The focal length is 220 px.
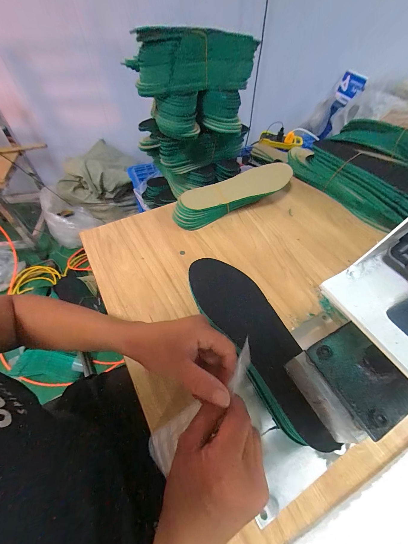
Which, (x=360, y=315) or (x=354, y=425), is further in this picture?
(x=354, y=425)

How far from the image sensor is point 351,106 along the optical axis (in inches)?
51.47

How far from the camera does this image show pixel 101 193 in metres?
1.175

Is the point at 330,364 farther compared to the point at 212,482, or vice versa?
the point at 330,364

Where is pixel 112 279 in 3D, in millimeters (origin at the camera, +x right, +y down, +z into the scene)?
(-163, 12, 399)

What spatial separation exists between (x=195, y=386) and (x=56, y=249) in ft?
4.962

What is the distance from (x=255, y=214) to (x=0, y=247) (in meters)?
1.382

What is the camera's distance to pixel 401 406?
187 millimetres

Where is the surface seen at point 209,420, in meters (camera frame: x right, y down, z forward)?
(0.005, 0.136, 0.207)

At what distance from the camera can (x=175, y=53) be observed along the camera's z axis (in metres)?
0.480

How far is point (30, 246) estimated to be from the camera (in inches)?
49.81

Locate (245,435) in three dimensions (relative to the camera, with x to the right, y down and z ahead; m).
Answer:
(0.035, 0.137, 0.189)

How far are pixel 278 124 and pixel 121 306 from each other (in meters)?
1.130

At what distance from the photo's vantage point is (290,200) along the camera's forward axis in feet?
1.779

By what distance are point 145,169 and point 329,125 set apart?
1.240m

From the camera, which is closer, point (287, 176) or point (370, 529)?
point (370, 529)

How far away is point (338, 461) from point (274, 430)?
0.254ft

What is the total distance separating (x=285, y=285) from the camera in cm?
40.7

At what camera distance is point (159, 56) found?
1.547 feet

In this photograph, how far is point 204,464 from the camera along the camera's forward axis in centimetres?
17.6

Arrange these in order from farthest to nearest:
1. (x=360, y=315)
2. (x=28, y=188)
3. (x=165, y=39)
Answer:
(x=28, y=188)
(x=165, y=39)
(x=360, y=315)

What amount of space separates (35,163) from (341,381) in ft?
5.219

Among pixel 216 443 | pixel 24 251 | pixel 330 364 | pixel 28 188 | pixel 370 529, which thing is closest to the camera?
pixel 216 443
